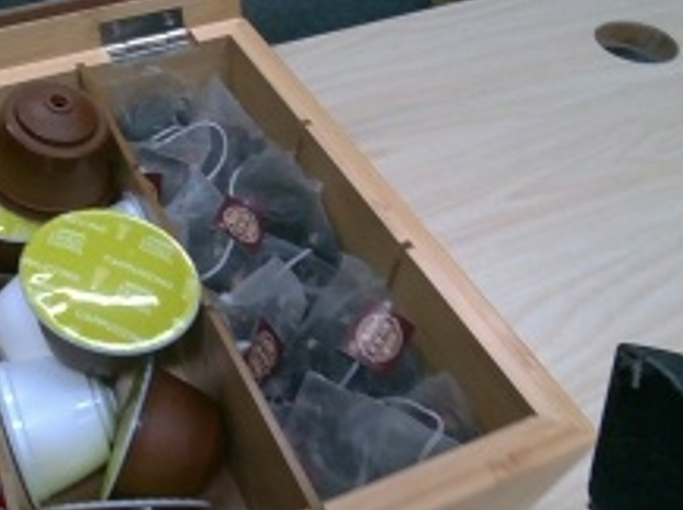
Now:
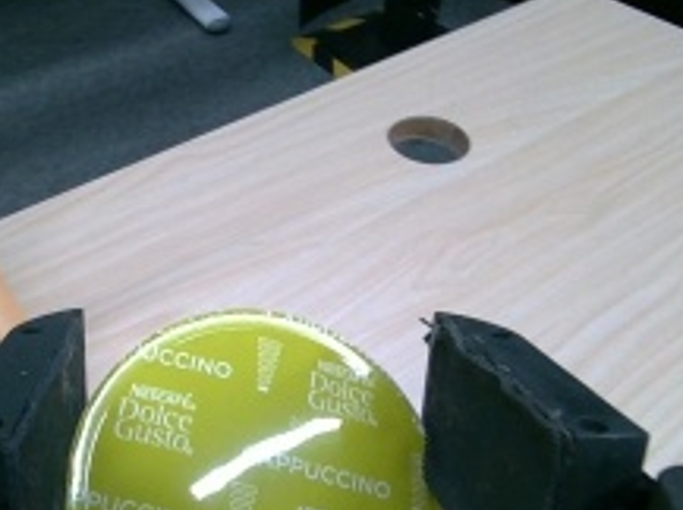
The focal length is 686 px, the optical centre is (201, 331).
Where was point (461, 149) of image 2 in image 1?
[666, 55]
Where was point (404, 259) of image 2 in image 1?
[608, 137]
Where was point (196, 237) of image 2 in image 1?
[407, 94]
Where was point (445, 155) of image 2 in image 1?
[649, 59]
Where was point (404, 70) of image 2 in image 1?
out of view
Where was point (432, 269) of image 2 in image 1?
[636, 148]
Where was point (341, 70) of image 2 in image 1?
hidden
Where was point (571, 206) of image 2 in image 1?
out of view
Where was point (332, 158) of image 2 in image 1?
[538, 46]
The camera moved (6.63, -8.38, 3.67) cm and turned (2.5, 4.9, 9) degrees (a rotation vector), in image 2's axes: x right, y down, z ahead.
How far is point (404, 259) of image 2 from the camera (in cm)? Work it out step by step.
In image 1: (608, 137)
Lens distortion: small
Without the rotation = (608, 137) rotated by (-2.5, -4.9, -9) degrees = (498, 123)
Shift in y = 123 - 259 = -136 px
Pixels from centre = 123 - 331 = -208 px
Depth = (focal length · move down - pixels from centre · move ahead) / shift = (686 · (-8.38) - (-208) · 3.67) / (-136) = (-5748.68 - (-763.36)) / (-136) = -4985.32 / (-136) = 36.7 cm
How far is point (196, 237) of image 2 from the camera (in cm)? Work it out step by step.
In image 1: (407, 94)
Lens distortion: small
Without the rotation = (407, 94) rotated by (-2.5, -4.9, -9) degrees = (307, 107)
Shift in y = 107 - 237 = -130 px
Pixels from centre = 107 - 331 = -224 px
Depth = (focal length · move down - pixels from centre · move ahead) / shift = (686 · (-8.38) - (-224) · 3.67) / (-130) = (-5748.68 - (-822.08)) / (-130) = -4926.6 / (-130) = 37.9 cm
